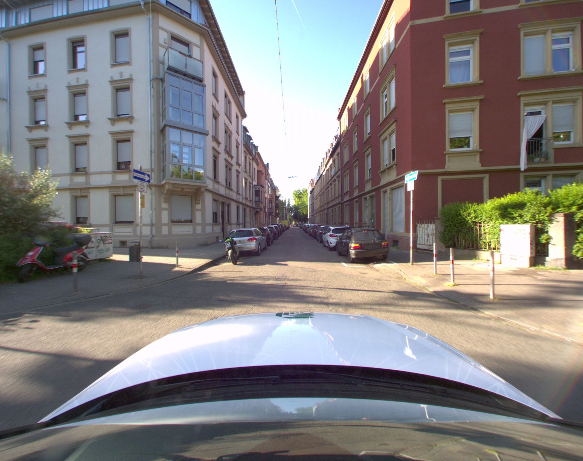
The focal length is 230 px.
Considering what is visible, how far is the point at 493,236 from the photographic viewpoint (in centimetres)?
833

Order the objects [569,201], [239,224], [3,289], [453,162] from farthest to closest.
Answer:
[239,224] > [453,162] > [569,201] > [3,289]

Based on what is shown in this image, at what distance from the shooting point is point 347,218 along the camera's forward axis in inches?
1054

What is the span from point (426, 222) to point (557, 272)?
16.9 feet

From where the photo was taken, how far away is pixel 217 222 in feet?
59.7

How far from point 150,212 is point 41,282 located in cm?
824

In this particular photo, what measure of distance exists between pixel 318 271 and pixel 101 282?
20.7 feet

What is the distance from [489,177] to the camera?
10.9 meters

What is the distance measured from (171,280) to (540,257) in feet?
37.1

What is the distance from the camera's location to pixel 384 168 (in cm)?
1462

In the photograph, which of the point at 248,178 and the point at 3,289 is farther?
the point at 248,178

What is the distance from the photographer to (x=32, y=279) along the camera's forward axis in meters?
6.57

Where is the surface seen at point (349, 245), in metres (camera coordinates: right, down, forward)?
(2.31, 0.60, 9.33)

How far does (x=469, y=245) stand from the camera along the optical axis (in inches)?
365

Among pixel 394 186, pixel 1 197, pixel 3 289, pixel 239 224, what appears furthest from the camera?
pixel 239 224

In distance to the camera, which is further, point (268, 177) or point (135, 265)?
point (268, 177)

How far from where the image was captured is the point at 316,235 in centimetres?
2448

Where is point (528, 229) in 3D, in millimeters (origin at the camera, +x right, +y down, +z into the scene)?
(7359, -22, 7207)

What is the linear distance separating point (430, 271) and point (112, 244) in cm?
1232

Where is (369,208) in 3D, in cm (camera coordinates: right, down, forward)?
(616, -173, 1832)

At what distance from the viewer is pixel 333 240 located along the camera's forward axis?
13665 mm

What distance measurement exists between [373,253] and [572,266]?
5.44 m
